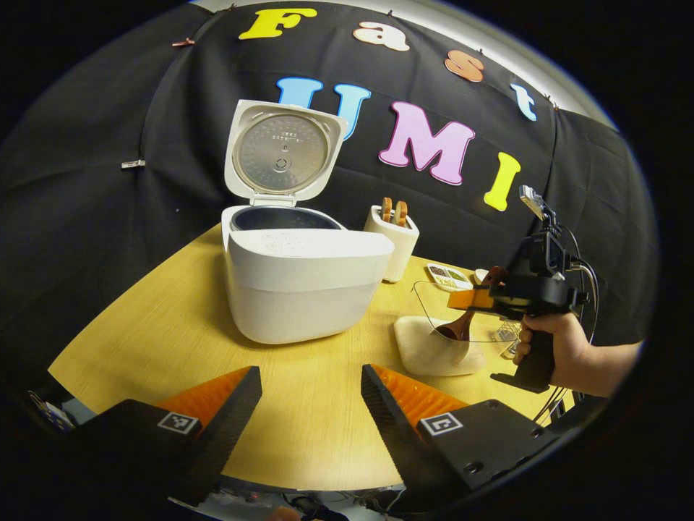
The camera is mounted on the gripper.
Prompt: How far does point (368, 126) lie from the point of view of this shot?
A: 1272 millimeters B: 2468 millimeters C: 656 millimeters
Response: C

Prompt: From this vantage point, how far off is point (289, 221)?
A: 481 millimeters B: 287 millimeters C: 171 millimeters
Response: A

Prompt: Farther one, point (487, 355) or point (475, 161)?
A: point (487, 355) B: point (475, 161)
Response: B

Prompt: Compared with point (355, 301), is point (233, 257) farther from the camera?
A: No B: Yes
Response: A

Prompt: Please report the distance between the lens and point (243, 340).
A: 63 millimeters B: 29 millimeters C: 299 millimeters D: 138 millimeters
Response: C

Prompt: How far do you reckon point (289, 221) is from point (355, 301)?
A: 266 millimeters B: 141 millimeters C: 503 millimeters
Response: A

